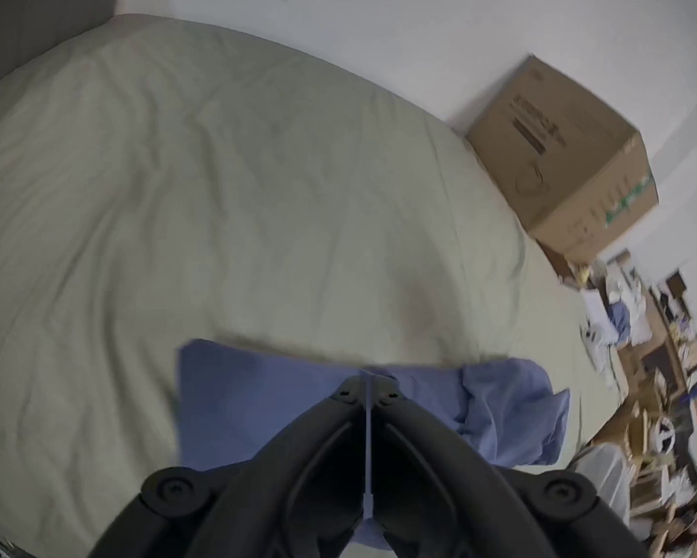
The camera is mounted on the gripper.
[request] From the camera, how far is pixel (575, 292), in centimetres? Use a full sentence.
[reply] From the viewpoint of this photo, pixel (575, 292) is 73.7 cm away.
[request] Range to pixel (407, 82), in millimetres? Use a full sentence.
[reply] The estimated depth of pixel (407, 82) from the camera is 874 mm.
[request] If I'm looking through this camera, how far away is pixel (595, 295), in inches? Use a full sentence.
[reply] Pixel (595, 295) lies at roughly 30.8 in from the camera.
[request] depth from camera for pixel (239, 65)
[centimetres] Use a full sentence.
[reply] Relative to the camera, pixel (239, 65) sits at a depth of 47.9 cm.
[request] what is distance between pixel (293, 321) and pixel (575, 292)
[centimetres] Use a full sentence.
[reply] The direct distance between pixel (293, 321) and pixel (575, 292) works out to 94.5 cm.
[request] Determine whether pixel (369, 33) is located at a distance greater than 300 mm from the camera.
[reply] Yep.
